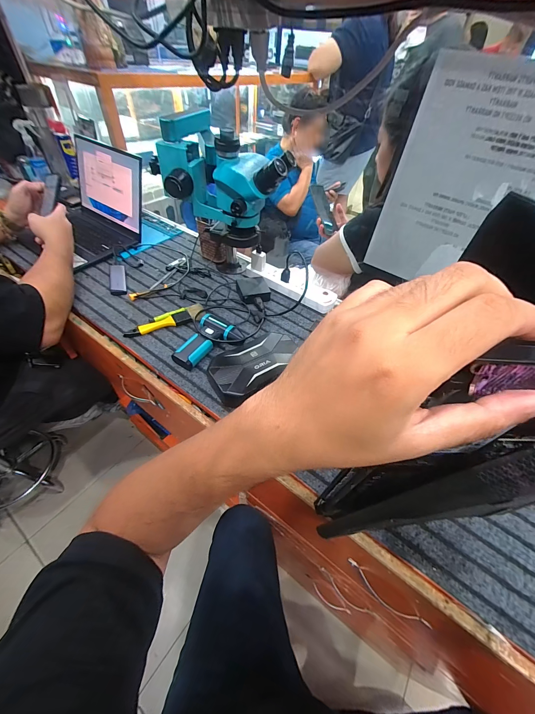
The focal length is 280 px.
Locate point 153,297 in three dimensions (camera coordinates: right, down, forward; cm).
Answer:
(-29.1, -15.2, 70.6)

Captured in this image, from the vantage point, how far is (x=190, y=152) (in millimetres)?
590

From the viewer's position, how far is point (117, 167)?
2.618 ft

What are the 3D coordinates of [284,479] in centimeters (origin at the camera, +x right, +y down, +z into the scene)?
(2.7, 19.6, 44.2)

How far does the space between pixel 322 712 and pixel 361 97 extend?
7.571 feet

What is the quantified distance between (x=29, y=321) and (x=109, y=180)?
48.8 centimetres

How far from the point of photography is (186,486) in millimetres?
199

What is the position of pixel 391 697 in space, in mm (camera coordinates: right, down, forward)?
(352, 967, 785)

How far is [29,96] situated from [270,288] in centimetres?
105.2

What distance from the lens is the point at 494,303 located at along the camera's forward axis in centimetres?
10.7

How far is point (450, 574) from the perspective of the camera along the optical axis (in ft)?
1.223

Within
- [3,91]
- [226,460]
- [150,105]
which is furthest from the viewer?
[150,105]

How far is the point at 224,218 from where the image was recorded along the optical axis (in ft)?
2.084

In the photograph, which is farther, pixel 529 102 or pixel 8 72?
pixel 8 72

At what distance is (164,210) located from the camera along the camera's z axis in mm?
1264

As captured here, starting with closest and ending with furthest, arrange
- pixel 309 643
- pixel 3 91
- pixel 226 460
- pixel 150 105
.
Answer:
pixel 226 460, pixel 309 643, pixel 3 91, pixel 150 105

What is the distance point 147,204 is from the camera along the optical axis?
3.902ft

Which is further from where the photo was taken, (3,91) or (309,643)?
(3,91)

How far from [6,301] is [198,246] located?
1.611 ft

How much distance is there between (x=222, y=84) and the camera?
428 mm

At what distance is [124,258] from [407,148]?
2.421 ft

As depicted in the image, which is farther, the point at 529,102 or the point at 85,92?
the point at 85,92

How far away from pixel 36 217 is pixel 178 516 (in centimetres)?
82.6
